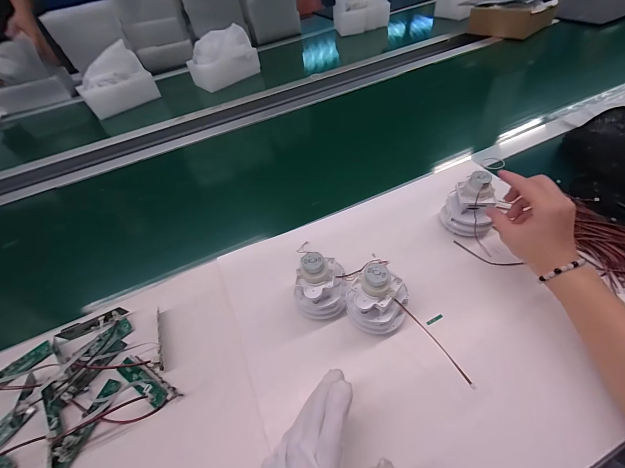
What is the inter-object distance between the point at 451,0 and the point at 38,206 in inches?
58.96

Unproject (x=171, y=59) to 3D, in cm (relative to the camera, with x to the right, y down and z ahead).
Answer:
(-54.1, -67.1, 108.3)

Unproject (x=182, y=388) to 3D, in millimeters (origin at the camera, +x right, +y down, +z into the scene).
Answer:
(-147, 175, 321)

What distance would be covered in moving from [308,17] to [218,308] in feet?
5.620

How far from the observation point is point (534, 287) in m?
0.345

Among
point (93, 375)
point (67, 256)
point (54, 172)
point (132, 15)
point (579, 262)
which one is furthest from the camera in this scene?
point (132, 15)

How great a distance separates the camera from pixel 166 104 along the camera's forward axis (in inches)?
39.38

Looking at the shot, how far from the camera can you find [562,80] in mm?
1051

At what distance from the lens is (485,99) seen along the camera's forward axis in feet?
4.009

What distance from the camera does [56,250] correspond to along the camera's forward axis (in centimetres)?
89.3

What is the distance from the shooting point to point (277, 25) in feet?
3.995

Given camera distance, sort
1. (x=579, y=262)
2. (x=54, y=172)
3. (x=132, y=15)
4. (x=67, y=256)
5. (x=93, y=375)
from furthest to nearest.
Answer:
(x=132, y=15)
(x=67, y=256)
(x=54, y=172)
(x=93, y=375)
(x=579, y=262)

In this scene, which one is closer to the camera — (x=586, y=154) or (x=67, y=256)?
(x=586, y=154)

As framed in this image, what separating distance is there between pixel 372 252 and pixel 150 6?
1.368 metres

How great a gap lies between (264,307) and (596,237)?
17.59 inches

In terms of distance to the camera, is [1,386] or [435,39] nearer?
[1,386]

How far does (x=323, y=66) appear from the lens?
3.166ft

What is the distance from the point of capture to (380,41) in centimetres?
118.3

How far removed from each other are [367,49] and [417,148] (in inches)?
21.11

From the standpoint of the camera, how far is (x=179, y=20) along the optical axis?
1.168 metres

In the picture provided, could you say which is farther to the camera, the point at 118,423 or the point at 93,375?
the point at 93,375

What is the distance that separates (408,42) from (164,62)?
922 mm

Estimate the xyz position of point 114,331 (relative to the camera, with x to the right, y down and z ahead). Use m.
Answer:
(-0.258, 0.128, 0.368)
